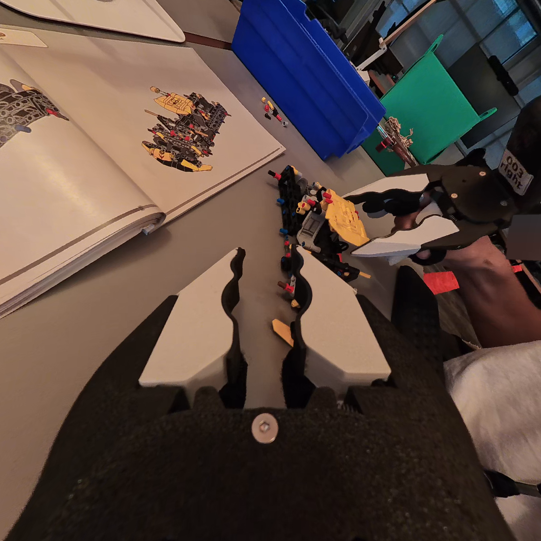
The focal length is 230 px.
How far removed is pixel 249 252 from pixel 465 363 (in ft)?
1.085

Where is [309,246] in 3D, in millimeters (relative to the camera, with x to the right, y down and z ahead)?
(41, -25, 238)

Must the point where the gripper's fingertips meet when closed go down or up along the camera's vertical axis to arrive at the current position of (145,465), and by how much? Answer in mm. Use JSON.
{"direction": "down", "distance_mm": 52}

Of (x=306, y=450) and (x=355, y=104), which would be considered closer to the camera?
(x=306, y=450)

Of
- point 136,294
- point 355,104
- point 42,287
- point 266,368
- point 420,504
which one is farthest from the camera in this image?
point 355,104

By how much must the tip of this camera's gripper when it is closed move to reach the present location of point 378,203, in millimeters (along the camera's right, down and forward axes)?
(131, -67, 122)

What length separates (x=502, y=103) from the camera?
437.2 cm

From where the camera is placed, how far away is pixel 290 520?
0.038m

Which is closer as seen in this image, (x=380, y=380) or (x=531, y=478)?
(x=380, y=380)

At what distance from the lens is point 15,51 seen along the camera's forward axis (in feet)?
0.564

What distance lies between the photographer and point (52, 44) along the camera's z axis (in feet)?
0.637

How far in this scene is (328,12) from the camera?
4.939 m

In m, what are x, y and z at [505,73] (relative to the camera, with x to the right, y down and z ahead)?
(4.417, -3.692, 4.264)

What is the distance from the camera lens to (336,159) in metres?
0.485

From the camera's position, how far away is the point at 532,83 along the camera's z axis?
176.87 inches

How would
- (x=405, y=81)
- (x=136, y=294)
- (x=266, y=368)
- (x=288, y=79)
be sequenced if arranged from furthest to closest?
(x=405, y=81), (x=288, y=79), (x=266, y=368), (x=136, y=294)

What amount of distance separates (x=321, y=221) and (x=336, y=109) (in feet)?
0.832

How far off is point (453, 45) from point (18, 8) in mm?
7943

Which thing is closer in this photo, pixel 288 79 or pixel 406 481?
pixel 406 481

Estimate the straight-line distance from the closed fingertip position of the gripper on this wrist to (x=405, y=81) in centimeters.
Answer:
139.4

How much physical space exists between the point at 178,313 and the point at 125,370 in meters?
0.024

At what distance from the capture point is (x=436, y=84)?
100.2cm

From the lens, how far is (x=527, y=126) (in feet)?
0.577

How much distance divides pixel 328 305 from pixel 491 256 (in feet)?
1.083

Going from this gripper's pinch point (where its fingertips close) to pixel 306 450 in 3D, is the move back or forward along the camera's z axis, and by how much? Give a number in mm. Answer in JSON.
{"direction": "back", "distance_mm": 106}

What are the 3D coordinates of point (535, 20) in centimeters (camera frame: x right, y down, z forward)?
(486.6, -459.6, 417.2)

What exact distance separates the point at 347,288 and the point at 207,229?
5.97 inches
